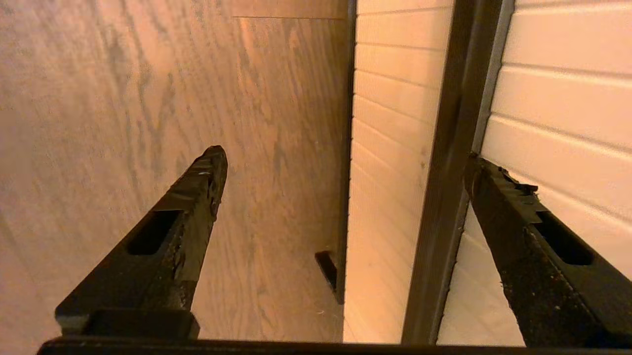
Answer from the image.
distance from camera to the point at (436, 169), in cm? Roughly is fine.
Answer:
The depth is 17 cm.
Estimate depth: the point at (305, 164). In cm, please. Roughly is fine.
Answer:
Maybe 44 cm.
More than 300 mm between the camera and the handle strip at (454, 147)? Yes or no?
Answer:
No
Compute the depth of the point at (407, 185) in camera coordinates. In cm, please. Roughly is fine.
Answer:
Estimated at 22 cm.
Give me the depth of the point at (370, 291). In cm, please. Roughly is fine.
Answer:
It's 31 cm away.
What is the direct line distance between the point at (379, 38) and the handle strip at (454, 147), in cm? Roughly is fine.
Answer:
~12 cm
